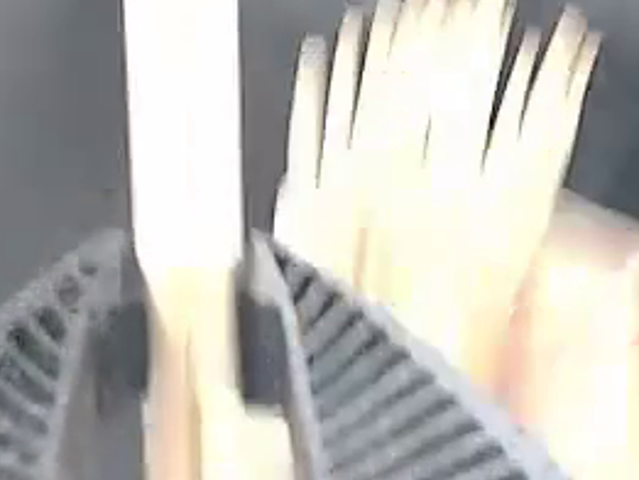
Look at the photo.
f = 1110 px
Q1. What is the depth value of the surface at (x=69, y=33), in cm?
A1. about 46.9 centimetres

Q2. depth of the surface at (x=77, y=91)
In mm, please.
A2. about 445 millimetres

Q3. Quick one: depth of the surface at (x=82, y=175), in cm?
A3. about 41.7 centimetres

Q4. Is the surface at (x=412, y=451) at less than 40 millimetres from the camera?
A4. no

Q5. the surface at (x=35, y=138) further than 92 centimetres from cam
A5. no

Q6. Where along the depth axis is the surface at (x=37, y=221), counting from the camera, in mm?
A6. about 395 millimetres

